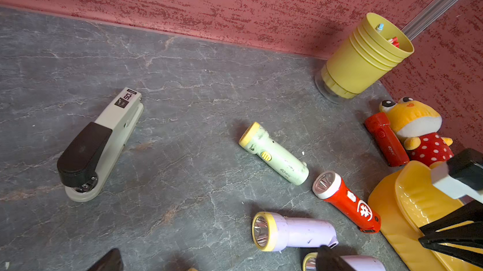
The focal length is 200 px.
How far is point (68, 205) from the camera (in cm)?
22.3
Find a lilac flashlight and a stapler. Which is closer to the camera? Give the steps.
Lilac flashlight: pixel (278, 232), depth: about 24.0 cm
Stapler: pixel (89, 158), depth: about 19.7 cm
Depths: 19.7 < 24.0
Closer to the camera: stapler
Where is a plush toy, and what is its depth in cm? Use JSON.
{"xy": [415, 119], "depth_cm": 45.4}
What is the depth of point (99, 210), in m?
0.230
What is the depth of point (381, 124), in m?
0.458
